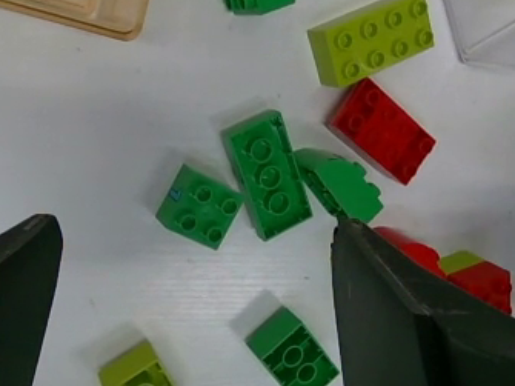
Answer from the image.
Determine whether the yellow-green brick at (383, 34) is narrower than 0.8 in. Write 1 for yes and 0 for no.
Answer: 0
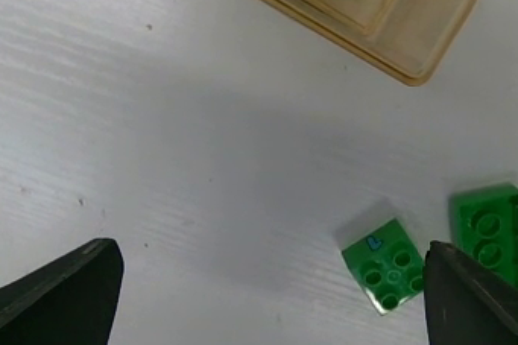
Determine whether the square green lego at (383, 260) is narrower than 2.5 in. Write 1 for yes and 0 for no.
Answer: 1
